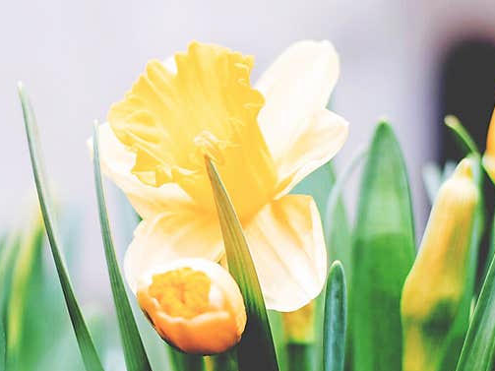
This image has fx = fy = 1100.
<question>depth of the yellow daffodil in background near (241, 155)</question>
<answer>31.3 cm</answer>
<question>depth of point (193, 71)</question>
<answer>33.2 cm</answer>
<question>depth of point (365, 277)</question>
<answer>35.4 cm</answer>
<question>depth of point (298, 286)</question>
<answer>31.2 cm</answer>
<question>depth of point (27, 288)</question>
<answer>42.0 cm</answer>
